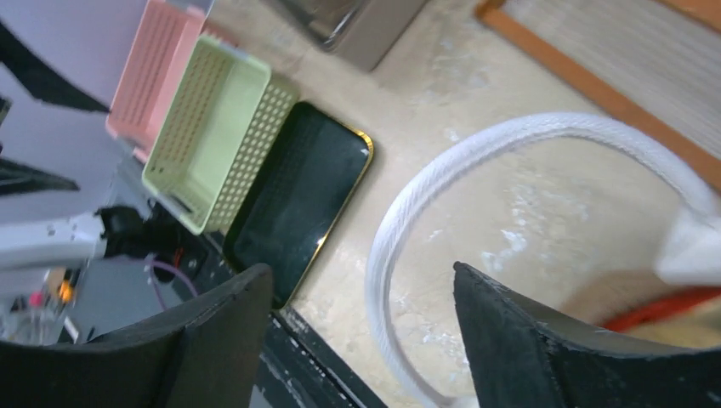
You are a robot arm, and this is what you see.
From the viewpoint of this photo, the pink basket seen at (157, 64) is 81 cm away.
The distance from the camera to the green basket seen at (212, 127) is 74 cm.
The camera is separated from pixel (337, 262) by 57 cm.
Between pixel (536, 359) and pixel (327, 305), the one lying at greater depth is pixel (327, 305).
From the lens, pixel (672, 80) is about 38 cm away.
From where the picture was taken, pixel (190, 241) is about 73 cm away.
Subtracting the depth of pixel (583, 294) from that of pixel (278, 212) gives 22 cm.
In the real scene, the pink basket seen at (157, 64) and pixel (672, 80) are separated by 91 cm, point to point.
